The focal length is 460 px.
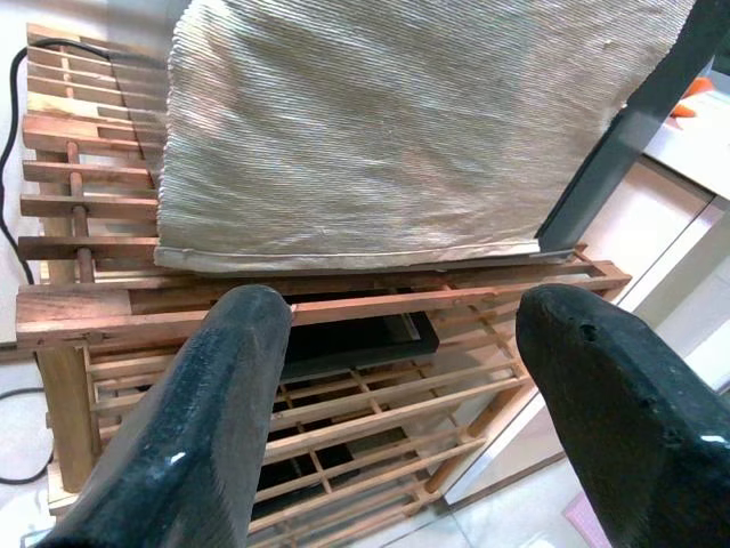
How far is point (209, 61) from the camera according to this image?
21.6 centimetres

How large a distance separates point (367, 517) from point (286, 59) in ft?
2.852

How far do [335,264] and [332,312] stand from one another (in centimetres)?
4.0

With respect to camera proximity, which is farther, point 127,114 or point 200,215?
point 127,114

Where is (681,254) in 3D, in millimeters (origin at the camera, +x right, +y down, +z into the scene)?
(386, -27, 547)

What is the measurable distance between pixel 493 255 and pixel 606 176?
145mm

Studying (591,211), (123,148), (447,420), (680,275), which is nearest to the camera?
(123,148)

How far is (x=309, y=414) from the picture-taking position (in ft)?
1.659

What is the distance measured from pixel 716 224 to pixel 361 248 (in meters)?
0.457

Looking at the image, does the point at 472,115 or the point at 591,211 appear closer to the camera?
the point at 472,115

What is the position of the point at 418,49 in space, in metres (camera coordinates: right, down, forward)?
(0.029, -0.126, 0.249)

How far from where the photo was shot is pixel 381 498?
2.733 ft

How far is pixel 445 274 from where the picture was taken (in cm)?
42.5

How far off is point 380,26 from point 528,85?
0.415 feet

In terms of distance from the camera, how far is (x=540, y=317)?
90 millimetres

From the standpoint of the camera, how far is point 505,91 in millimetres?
299

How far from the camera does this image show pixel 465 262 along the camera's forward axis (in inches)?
16.31

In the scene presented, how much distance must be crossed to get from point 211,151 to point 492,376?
583 millimetres

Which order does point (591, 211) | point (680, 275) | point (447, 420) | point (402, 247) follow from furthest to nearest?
point (447, 420) > point (680, 275) > point (591, 211) > point (402, 247)

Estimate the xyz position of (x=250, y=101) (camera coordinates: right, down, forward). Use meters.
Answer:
(-0.059, -0.089, 0.228)

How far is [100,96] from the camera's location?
47.7 centimetres

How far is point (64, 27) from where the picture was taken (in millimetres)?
554

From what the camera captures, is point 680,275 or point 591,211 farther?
point 680,275
